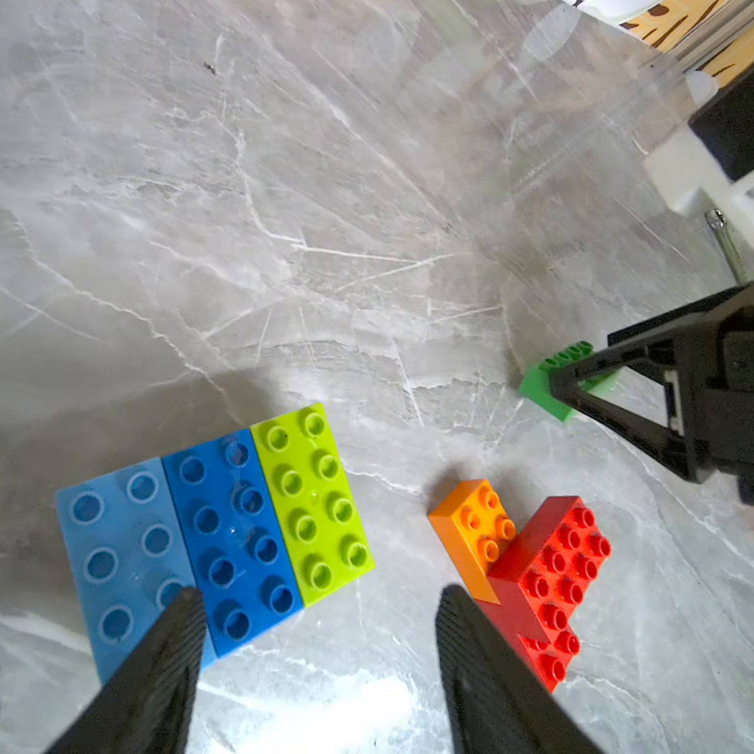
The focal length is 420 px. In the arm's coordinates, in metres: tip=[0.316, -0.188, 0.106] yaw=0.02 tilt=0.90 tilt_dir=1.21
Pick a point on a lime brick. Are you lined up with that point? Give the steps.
Lime brick: at (316, 502)
Where the gripper would land if it went straight down: (250, 585)
Offset right in the picture ≈ 0.024 m
Offset up in the picture ≈ 0.026 m
Picture right, in the arm's axes = (cos(yaw), sin(yaw)) = (cos(0.02), sin(0.02)) = (1.000, 0.020)
Picture up, in the arm's axes = (-sin(yaw), cos(yaw)) = (-0.020, 1.000)
Move = offset right × picture right + offset up × picture up = 0.024 × (1.000, 0.020) + 0.026 × (-0.020, 1.000) = (0.023, 0.026) m
Target = tip + move = (0.316, -0.188) + (0.023, 0.026) = (0.339, -0.162) m
Distance to move = √(0.023² + 0.026²) = 0.035 m
Lined up (within 0.02 m)? 0.035 ≥ 0.02, so no
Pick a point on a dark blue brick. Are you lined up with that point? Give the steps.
Dark blue brick: at (234, 535)
Where the gripper would land if it went straight down: (250, 585)
Offset right in the picture ≈ -0.007 m
Offset up in the picture ≈ 0.015 m
Picture right, in the arm's axes = (cos(yaw), sin(yaw)) = (cos(0.02), sin(0.02)) = (1.000, 0.020)
Picture up, in the arm's axes = (-sin(yaw), cos(yaw)) = (-0.020, 1.000)
Move = offset right × picture right + offset up × picture up = -0.007 × (1.000, 0.020) + 0.015 × (-0.020, 1.000) = (-0.007, 0.015) m
Target = tip + move = (0.316, -0.188) + (-0.007, 0.015) = (0.309, -0.173) m
Distance to move = √((-0.007)² + 0.015²) = 0.017 m
Lined up (within 0.02 m)? 0.017 < 0.02, so yes
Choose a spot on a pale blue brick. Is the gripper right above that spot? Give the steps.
Pale blue brick: at (117, 541)
Where the gripper would land if it went straight down: (250, 585)
Offset right in the picture ≈ -0.043 m
Offset up in the picture ≈ 0.014 m
Picture right, in the arm's axes = (cos(yaw), sin(yaw)) = (cos(0.02), sin(0.02)) = (1.000, 0.020)
Picture up, in the arm's axes = (-sin(yaw), cos(yaw)) = (-0.020, 1.000)
Move = offset right × picture right + offset up × picture up = -0.043 × (1.000, 0.020) + 0.014 × (-0.020, 1.000) = (-0.043, 0.013) m
Target = tip + move = (0.316, -0.188) + (-0.043, 0.013) = (0.273, -0.175) m
Distance to move = √((-0.043)² + 0.013²) = 0.045 m
Lined up (within 0.02 m)? 0.045 ≥ 0.02, so no
